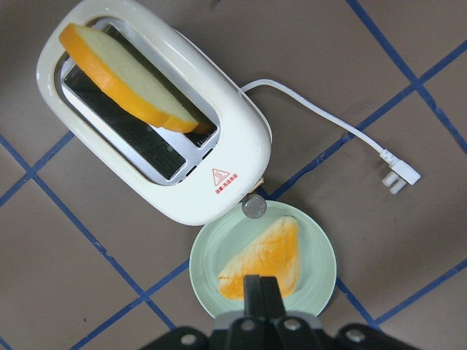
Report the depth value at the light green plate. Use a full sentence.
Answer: The light green plate sits 47.3 centimetres from the camera.
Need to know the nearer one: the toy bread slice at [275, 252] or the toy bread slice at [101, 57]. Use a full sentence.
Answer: Between the toy bread slice at [275, 252] and the toy bread slice at [101, 57], the one more in the foreground is the toy bread slice at [101, 57].
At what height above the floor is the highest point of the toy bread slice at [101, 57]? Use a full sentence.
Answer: Measured up from the floor, the highest point of the toy bread slice at [101, 57] is at 22.2 centimetres.
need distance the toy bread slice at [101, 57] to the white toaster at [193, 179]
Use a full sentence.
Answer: The 3D distance between the toy bread slice at [101, 57] and the white toaster at [193, 179] comes to 12.4 centimetres.
